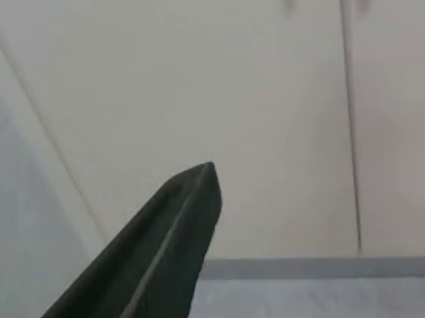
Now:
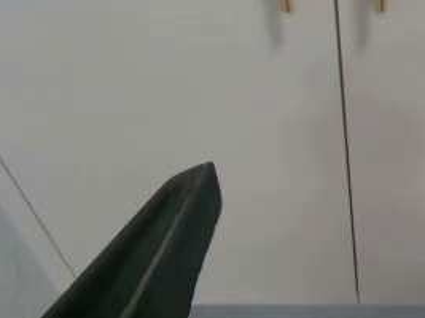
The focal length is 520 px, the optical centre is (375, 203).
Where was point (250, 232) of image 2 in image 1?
[263, 187]
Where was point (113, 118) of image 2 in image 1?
[145, 79]
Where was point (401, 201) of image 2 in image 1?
[399, 155]
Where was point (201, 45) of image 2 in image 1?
[224, 10]
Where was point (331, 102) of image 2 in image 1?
[337, 62]
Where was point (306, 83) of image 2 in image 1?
[315, 44]
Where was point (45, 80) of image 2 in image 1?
[86, 44]
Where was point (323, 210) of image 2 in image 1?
[330, 165]
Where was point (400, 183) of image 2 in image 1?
[398, 138]
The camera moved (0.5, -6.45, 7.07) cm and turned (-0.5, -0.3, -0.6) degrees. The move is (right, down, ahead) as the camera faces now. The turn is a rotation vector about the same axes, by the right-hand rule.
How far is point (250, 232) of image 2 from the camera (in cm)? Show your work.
In image 1: (263, 187)
Lens distortion: small
Corrected for the turn = (263, 187) rotated by (0.5, 0.3, 0.6) degrees = (266, 181)
Parallax in y = 181 - 232 = -51 px
Pixels from centre = 181 - 203 = -22 px
Depth = (focal length * move down - pixels from centre * move ahead) / parallax = (520 * (-6.45) - (-22) * 7.07) / (-51) = (-3354 - (-155.54)) / (-51) = -3198.46 / (-51) = 62.7 cm
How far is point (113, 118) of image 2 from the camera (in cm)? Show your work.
In image 1: (145, 79)
Lens distortion: small
Corrected for the turn = (145, 79) rotated by (0.5, 0.3, 0.6) degrees = (149, 72)
Parallax in y = 72 - 118 = -46 px
Pixels from centre = 72 - 203 = -131 px
Depth = (focal length * move down - pixels from centre * move ahead) / parallax = (520 * (-6.45) - (-131) * 7.07) / (-46) = (-3354 - (-926.17)) / (-46) = -2427.83 / (-46) = 52.8 cm
